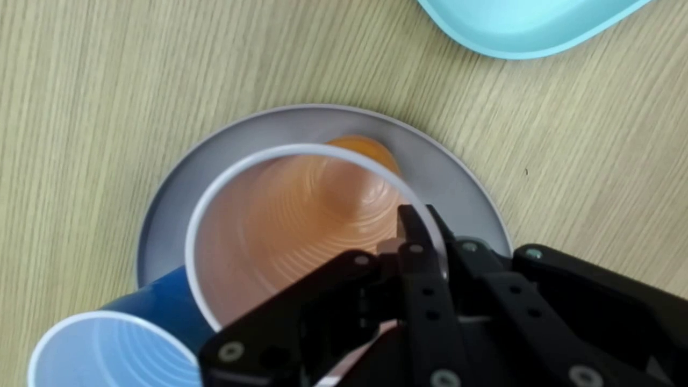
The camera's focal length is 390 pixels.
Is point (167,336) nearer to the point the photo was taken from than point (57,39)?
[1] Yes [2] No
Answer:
1
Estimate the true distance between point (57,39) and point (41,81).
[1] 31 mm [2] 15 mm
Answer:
1
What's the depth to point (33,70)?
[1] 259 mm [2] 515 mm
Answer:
1
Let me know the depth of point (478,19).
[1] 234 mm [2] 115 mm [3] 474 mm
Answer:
1
